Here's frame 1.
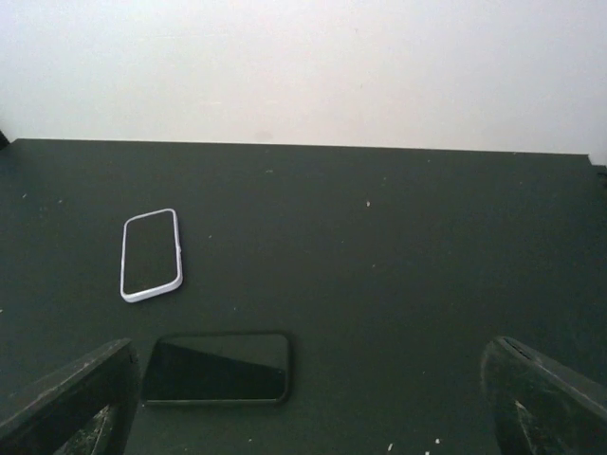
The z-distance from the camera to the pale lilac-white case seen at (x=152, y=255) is 50.8 cm.
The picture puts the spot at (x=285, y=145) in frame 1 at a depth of 66.1 cm.
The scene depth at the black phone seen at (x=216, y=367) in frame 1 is 38.3 cm.
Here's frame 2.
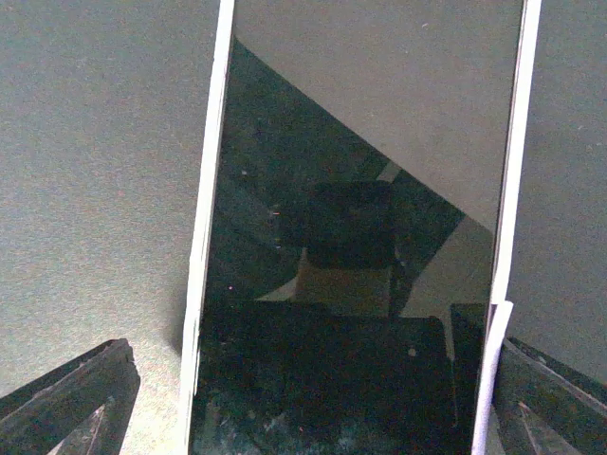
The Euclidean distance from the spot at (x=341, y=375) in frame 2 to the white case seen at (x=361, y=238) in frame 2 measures 3.7 cm.
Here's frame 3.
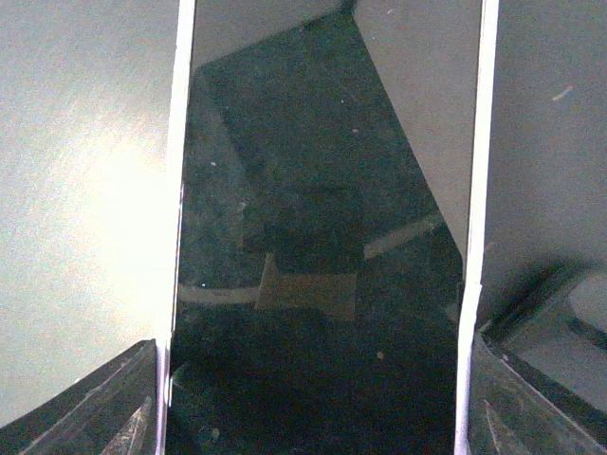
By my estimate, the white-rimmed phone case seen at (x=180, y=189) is 15.2 cm from the camera.
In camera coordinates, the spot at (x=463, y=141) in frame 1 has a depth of 58.5 cm.
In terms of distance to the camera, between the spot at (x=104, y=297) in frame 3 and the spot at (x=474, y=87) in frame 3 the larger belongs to the spot at (x=104, y=297) in frame 3.
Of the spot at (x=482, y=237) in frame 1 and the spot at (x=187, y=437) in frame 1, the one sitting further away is the spot at (x=482, y=237) in frame 1.
